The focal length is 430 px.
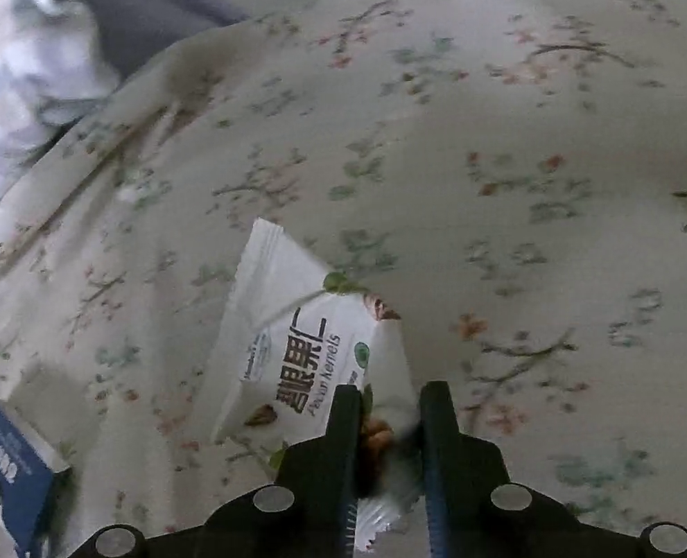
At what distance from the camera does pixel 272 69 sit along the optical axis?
0.819 feet

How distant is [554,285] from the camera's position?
14.4cm

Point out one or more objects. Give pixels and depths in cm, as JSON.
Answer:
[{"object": "floral bedspread", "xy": [633, 181], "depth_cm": 14.3}]

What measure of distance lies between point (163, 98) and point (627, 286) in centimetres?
24.7

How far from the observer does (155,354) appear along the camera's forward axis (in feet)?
0.699

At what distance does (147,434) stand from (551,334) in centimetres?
18.2

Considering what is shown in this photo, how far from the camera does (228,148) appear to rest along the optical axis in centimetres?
24.2

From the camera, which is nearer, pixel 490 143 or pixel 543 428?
pixel 543 428

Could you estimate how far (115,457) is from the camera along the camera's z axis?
20.3 centimetres

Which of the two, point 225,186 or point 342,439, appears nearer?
point 342,439

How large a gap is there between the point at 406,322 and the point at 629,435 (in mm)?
86

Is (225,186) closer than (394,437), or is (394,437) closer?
(394,437)

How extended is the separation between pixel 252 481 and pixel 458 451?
0.109m

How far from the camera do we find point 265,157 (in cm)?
23.1

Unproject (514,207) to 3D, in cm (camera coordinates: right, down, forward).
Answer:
(6.2, -2.6, 16.1)

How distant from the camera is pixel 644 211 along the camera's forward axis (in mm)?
138

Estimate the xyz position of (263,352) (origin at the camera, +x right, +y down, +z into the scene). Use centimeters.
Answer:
(-2.7, 2.5, 15.4)

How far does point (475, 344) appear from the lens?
14.9cm
